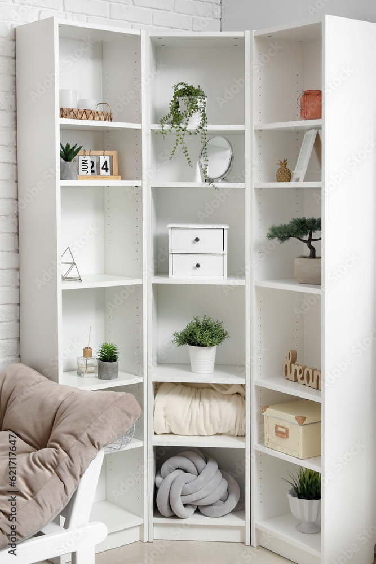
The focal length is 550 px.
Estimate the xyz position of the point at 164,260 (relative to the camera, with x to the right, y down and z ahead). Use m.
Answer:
(-0.11, -0.10, 2.63)

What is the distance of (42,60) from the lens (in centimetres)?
214

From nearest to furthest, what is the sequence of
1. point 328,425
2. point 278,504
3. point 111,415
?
point 111,415
point 328,425
point 278,504

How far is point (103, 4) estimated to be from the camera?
2.49 metres

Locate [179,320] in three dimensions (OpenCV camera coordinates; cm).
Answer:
(-4, 18, 265)

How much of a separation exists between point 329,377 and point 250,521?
2.55 feet

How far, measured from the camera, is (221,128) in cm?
229

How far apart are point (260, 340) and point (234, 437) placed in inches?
17.4

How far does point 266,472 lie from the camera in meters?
2.41

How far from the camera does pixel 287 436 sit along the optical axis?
7.31ft

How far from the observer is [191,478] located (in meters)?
2.41

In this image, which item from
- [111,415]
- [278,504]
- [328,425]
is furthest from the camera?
[278,504]

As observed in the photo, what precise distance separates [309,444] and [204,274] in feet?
2.66

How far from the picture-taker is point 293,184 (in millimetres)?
2148

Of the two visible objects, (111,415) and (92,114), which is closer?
(111,415)

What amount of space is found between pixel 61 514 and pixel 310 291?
3.83 ft

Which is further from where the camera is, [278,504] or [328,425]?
[278,504]

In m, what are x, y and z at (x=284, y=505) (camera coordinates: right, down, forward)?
(0.43, 1.00, 2.47)

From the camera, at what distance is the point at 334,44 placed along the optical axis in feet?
6.66

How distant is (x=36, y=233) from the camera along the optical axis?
223 cm

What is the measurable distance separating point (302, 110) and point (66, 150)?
95cm

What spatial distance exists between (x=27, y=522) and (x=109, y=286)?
1182mm
